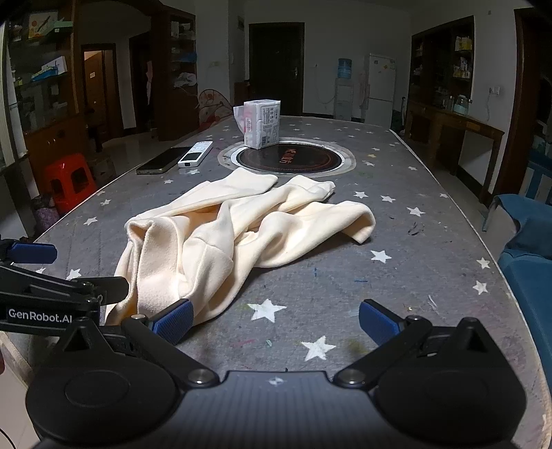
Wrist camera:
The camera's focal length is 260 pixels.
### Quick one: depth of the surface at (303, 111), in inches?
175.7in

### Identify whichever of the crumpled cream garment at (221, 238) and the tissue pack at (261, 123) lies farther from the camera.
the tissue pack

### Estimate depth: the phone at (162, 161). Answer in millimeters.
521mm

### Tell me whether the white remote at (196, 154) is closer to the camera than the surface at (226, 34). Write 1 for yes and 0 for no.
1

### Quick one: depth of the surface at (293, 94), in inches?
169.0in

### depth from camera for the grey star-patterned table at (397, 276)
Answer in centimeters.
24.3cm

